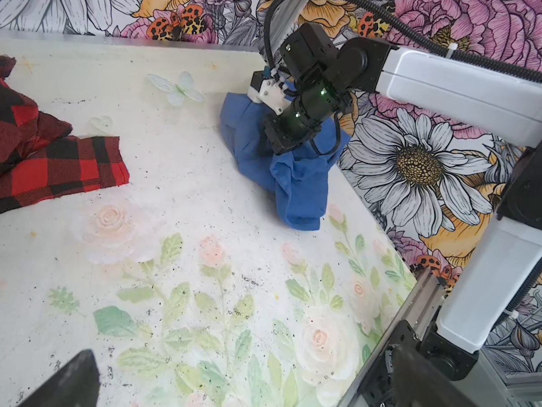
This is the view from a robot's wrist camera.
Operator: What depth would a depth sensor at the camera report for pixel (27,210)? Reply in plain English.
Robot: It's about 34.3cm away.
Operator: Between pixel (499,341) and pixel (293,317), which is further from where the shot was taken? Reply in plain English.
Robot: Pixel (499,341), I'd say.
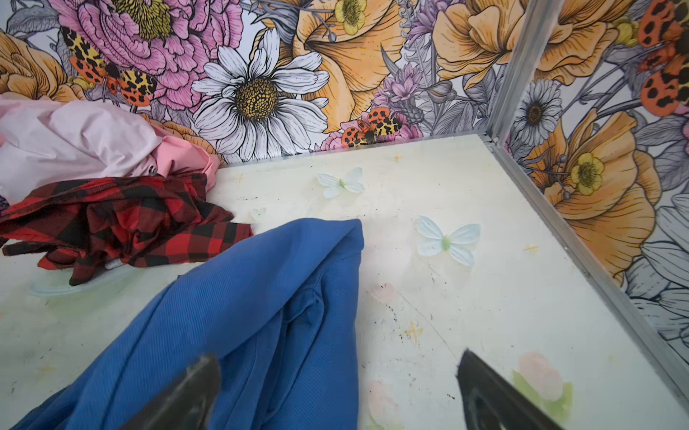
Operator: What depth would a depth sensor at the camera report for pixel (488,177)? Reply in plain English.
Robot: It's about 48.6cm away.
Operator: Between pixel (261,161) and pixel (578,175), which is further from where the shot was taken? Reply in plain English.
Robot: Pixel (261,161), I'd say.
